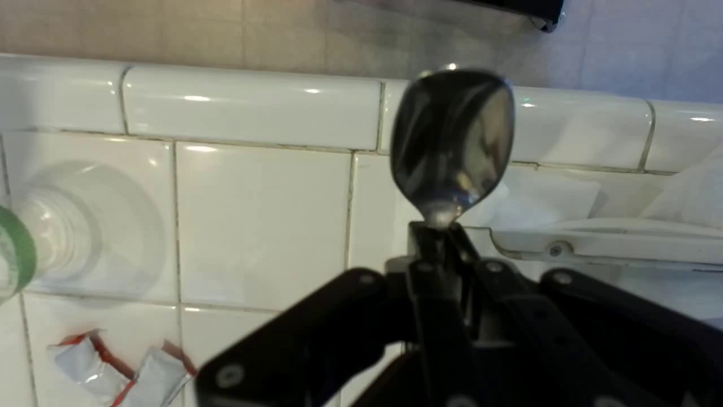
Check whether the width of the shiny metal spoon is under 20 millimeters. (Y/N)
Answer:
N
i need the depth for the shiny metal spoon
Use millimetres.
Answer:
About 151 millimeters from the camera.
